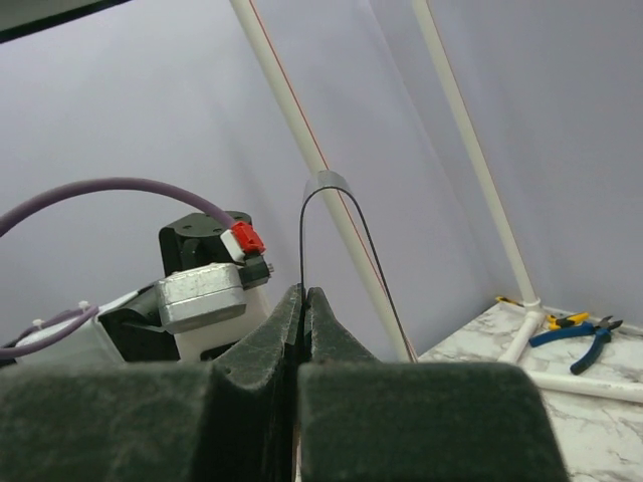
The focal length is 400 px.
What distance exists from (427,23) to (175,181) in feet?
1.776

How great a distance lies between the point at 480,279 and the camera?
3.264 ft

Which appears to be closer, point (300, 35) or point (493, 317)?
point (300, 35)

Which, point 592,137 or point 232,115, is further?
point 232,115

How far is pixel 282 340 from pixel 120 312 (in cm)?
28.3

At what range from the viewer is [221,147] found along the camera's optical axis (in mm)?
781

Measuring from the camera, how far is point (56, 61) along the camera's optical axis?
2.257ft

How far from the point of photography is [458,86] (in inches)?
27.83

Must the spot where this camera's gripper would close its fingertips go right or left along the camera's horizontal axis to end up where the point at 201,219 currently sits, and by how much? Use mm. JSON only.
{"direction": "left", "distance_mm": 89}

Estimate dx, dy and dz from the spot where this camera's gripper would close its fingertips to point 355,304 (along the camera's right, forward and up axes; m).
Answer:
(0.075, 0.742, -0.118)

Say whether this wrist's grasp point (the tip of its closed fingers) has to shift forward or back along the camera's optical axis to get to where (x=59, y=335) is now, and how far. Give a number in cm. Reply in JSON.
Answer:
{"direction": "forward", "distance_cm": 23.6}

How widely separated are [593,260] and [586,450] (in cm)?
33.1

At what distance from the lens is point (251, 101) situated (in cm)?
79.3

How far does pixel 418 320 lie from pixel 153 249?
0.612 metres

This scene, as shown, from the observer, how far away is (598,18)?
1.681 feet

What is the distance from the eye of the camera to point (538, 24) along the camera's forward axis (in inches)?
22.94

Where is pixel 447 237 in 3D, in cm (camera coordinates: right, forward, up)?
(29.9, 95.8, 1.6)

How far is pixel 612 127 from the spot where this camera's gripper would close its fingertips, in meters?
0.614

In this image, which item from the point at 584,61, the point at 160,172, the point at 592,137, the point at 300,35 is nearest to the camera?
the point at 584,61

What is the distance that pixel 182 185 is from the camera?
2.504 ft

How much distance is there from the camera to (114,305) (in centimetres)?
34.4

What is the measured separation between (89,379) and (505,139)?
0.820 m

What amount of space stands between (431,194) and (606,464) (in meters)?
0.607

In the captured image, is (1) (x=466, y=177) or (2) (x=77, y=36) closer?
(2) (x=77, y=36)

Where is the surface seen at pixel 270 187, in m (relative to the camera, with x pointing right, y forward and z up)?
(-0.111, 0.816, 0.117)

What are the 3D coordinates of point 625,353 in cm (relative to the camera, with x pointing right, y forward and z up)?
(49.1, 63.5, -18.0)

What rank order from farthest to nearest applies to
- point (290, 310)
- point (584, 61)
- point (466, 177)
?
point (466, 177) > point (584, 61) > point (290, 310)
